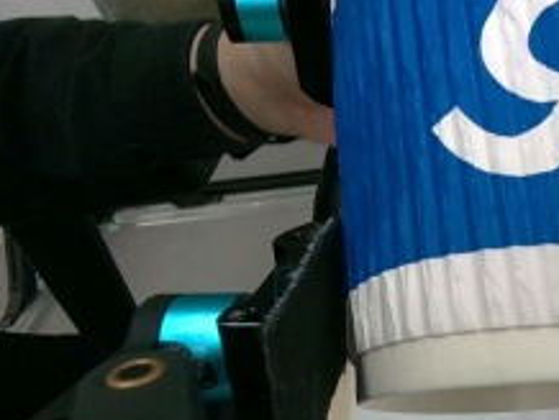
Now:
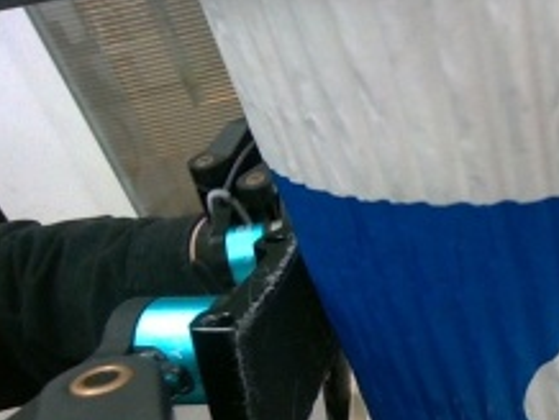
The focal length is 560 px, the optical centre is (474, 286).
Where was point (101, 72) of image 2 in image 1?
out of view
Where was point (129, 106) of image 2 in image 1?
out of view
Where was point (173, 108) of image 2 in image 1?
out of view
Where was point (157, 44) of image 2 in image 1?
out of view
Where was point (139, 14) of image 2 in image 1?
out of view
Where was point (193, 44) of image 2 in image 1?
out of view
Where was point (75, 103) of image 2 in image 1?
out of view
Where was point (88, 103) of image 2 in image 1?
out of view
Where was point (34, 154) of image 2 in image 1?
out of view
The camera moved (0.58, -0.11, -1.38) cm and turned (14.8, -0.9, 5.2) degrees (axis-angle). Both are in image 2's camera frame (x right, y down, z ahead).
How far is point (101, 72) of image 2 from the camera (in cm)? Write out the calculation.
Same point in image 1: out of view, so can't triangulate
Depth by eye ~ 228.8 cm
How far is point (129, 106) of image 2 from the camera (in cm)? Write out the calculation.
Same point in image 1: out of view, so can't triangulate
Depth by eye ~ 237.3 cm
